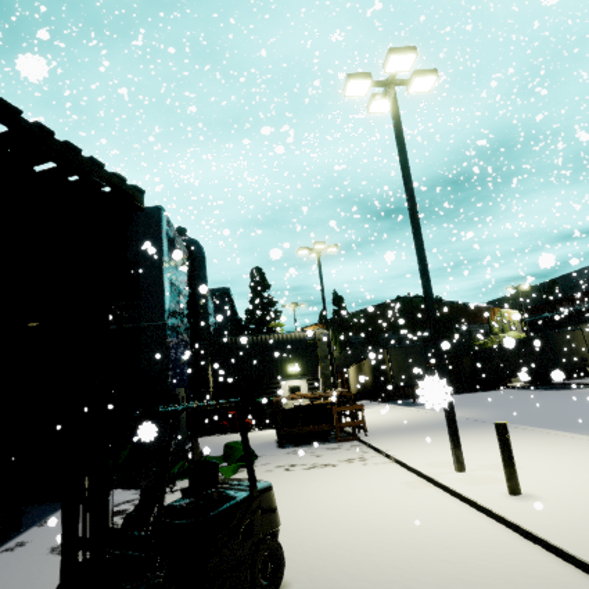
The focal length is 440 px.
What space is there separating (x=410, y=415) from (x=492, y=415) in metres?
3.78

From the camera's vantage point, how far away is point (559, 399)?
86.2 feet

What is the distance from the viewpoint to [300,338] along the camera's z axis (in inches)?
1034

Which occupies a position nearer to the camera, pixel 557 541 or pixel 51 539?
pixel 557 541

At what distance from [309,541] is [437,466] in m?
4.78

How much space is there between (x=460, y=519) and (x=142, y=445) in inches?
509

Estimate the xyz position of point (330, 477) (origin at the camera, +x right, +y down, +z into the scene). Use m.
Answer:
(0.85, 4.49, 11.32)

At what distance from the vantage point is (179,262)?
23694mm

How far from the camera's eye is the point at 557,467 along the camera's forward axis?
31.3 feet

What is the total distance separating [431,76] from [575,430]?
12453mm

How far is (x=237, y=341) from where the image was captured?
1021 inches

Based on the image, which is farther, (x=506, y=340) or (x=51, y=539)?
(x=51, y=539)

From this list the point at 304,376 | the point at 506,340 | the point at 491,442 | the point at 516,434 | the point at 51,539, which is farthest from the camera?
the point at 304,376

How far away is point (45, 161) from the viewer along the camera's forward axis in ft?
12.1

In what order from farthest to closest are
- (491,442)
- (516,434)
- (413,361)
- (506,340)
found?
(413,361) > (516,434) > (491,442) > (506,340)

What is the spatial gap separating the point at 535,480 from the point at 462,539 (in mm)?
3112

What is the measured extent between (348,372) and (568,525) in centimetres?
4047

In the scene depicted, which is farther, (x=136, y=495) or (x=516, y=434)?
(x=516, y=434)

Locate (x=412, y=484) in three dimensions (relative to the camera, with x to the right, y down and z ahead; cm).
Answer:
(250, 404, 991)

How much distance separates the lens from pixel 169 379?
17.8 meters

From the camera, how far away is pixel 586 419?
17795mm

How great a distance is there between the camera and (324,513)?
27.5 ft

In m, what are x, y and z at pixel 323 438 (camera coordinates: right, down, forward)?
(1.05, 5.44, 17.35)
